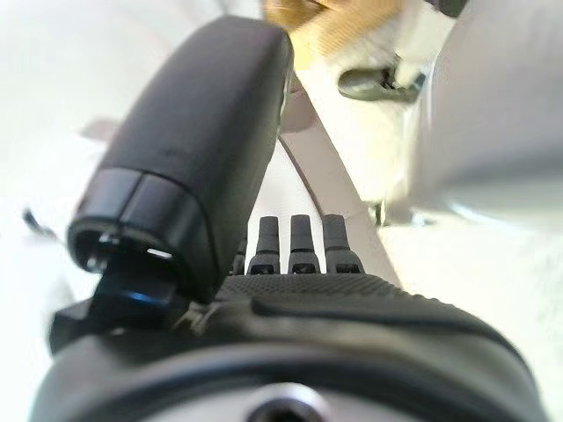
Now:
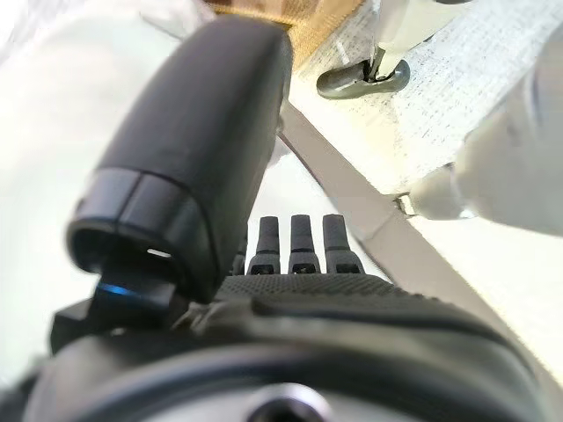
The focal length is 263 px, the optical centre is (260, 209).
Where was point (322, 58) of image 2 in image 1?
[350, 51]
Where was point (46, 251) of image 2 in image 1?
[22, 140]
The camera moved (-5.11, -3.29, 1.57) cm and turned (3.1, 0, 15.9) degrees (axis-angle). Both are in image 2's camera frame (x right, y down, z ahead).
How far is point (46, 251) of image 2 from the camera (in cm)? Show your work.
In image 1: (22, 140)
Lens distortion: small
Without the rotation = (22, 140) rotated by (-3.1, 0, -15.9) degrees = (16, 222)
Shift in x = 16 - 46 = -30 px
Pixels from centre = 16 - 260 = -244 px
Depth = (focal length * move right - pixels from centre * move ahead) / shift = (263 * (-5.11) - (-244) * 1.57) / (-30) = (-1343.93 - (-383.08)) / (-30) = -960.85 / (-30) = 32.0 cm
